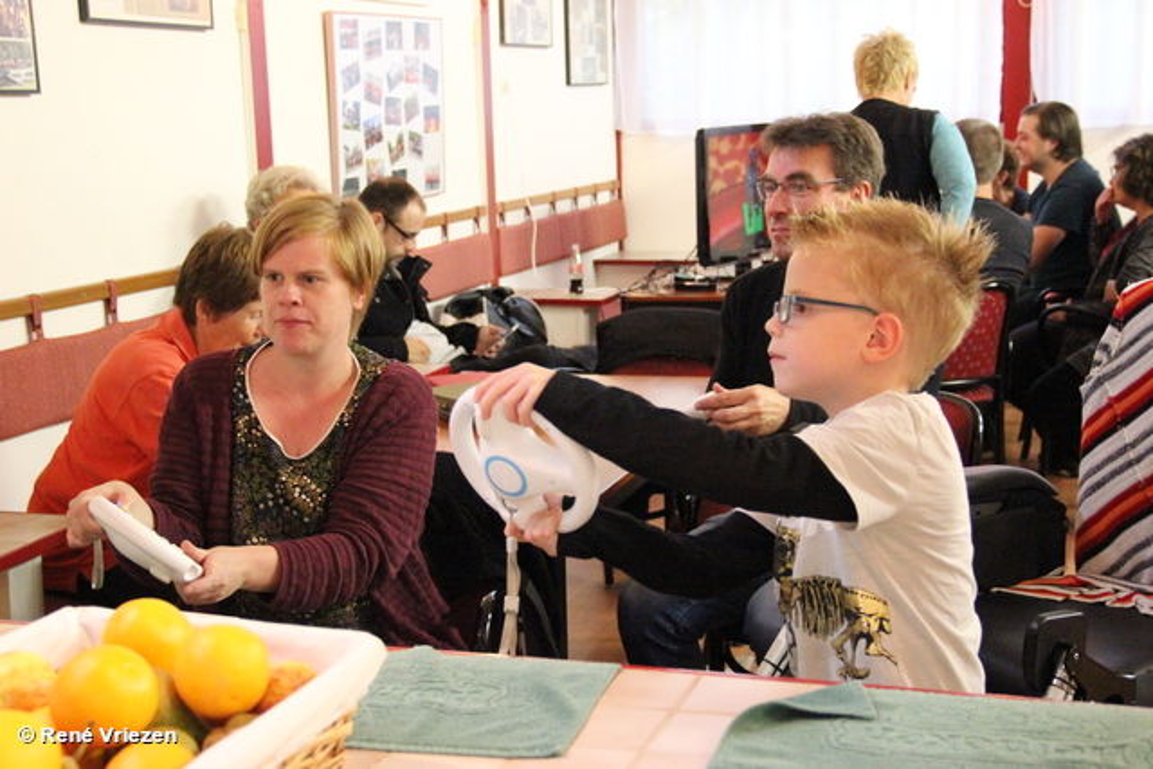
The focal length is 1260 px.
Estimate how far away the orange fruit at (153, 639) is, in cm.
108.5
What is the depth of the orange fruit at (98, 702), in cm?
97.3
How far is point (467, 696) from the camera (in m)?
1.246
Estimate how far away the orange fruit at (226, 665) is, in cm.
100.2
